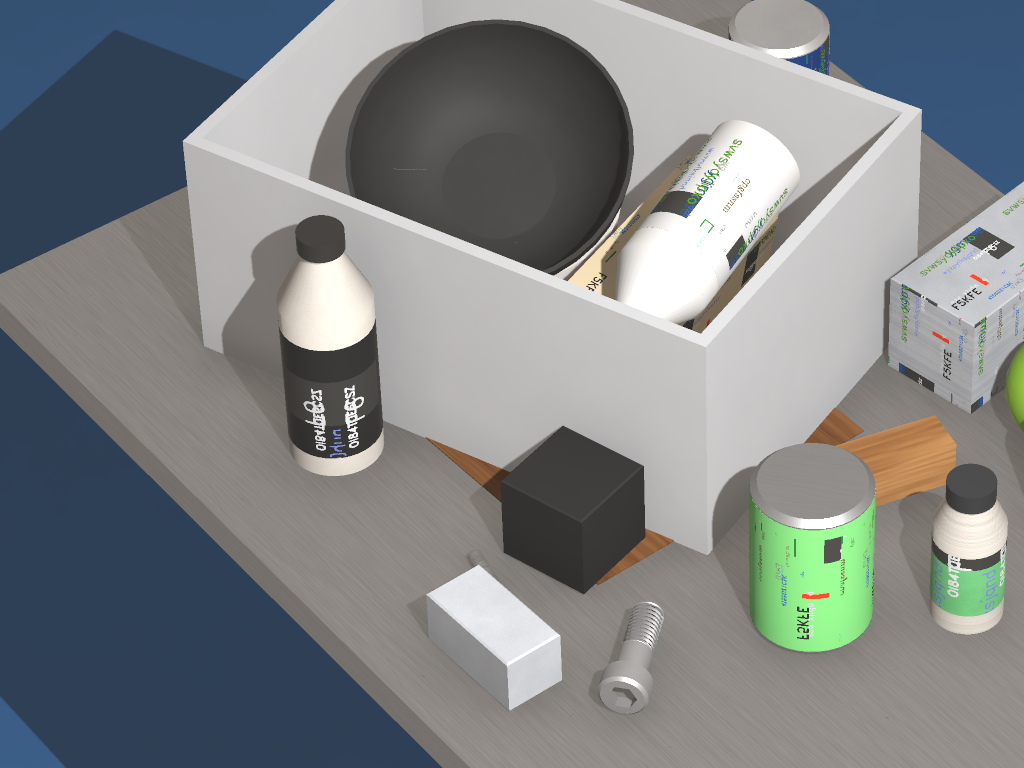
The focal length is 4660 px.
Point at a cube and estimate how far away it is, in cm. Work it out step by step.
Pixel: (573, 509)
Opposite edges: (540, 571), (604, 447)
Apparent size = sqrt((604 - 540)**2 + (571 - 447)**2) = 140 px
Physical size ~ 8.6 cm
Depth = focal length * physical size / apparent size = 4660 * 8.6 / 140 = 286.3 cm
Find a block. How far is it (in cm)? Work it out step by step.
Pixel: (906, 458)
Opposite edges: (891, 429), (911, 494)
Apparent size = sqrt((911 - 891)**2 + (494 - 429)**2) = 68 px
Physical size ~ 4.2 cm
Depth = focal length * physical size / apparent size = 4660 * 4.2 / 68 = 287.8 cm
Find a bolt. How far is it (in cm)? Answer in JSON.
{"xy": [633, 662], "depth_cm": 274.4}
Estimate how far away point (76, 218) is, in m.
4.101
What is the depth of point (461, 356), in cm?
287.2
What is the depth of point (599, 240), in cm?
296.5
